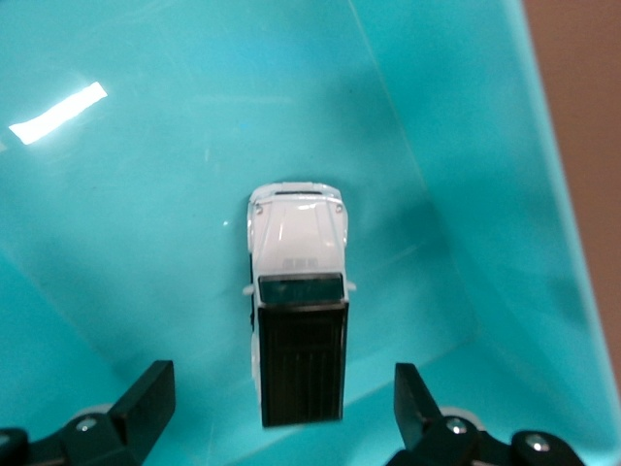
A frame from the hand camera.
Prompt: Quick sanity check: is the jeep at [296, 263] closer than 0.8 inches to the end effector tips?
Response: no

